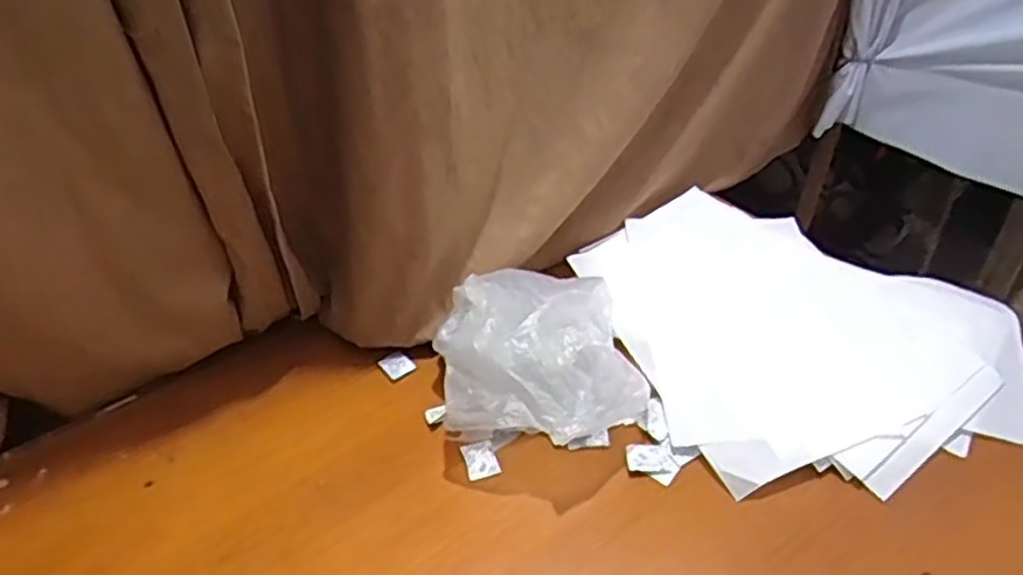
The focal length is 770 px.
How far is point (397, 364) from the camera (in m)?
0.82
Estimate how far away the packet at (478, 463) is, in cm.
73.3
